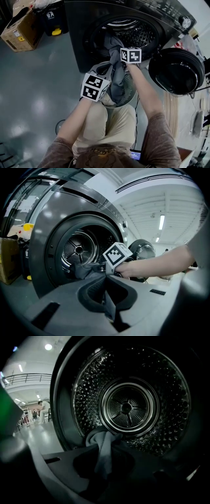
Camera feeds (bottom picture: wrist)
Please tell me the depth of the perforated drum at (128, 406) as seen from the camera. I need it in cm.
Depth: 43.4 centimeters.
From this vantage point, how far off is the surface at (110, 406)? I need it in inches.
Depth: 20.5 inches.
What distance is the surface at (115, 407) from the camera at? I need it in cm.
Its depth is about 49.7 centimeters.
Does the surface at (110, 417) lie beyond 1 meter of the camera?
No
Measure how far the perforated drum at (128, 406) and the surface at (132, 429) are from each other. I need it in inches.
Straight line: 8.9 inches.
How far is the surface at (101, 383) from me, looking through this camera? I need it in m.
It's roughly 0.389 meters from the lens.
